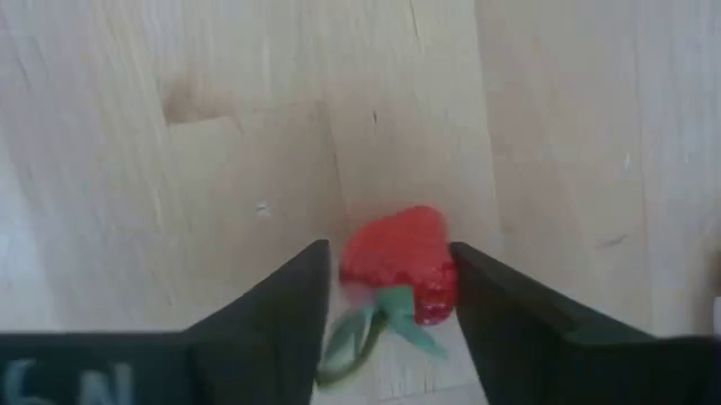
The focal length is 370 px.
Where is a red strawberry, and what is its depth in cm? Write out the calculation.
Position in the image: (397, 254)
Edge pixels: (342, 284), (452, 258)
Size in pixels = √((452 - 342)² + (284 - 258)²) = 113 px
Actual size ≈ 3.0 cm
Depth = focal length × actual size / size in pixels = 370 × 3.0 / 113 = 9.8 cm
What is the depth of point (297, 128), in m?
0.11
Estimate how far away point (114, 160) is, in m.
0.11
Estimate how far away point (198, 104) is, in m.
0.11
